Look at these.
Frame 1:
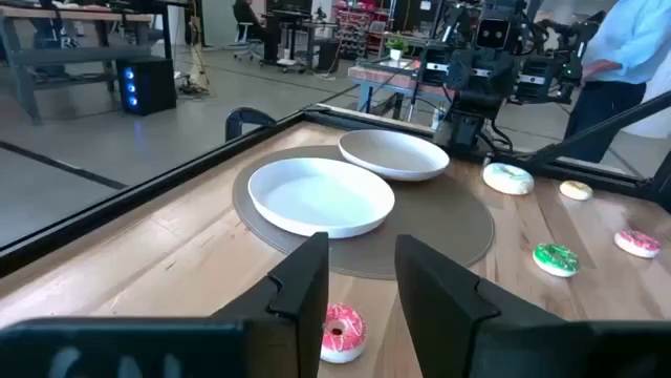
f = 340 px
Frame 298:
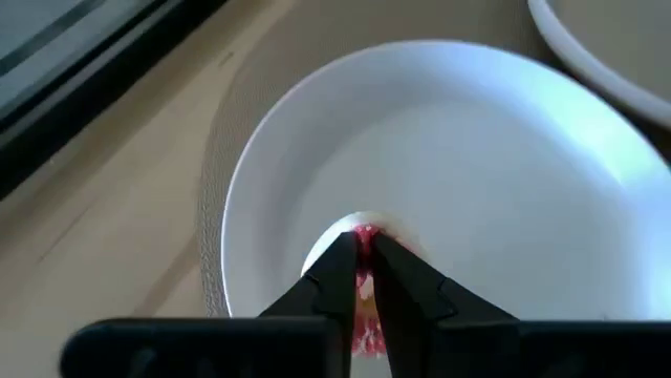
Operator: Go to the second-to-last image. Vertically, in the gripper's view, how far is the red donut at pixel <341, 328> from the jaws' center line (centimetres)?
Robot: Down 15.3 cm
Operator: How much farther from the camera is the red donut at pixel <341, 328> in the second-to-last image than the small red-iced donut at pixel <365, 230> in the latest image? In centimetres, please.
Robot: 17.9 cm
